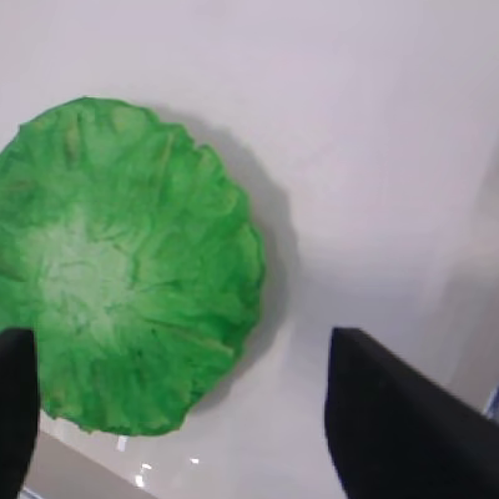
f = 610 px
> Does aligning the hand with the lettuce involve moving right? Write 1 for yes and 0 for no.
0
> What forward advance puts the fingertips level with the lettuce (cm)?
8.2 cm
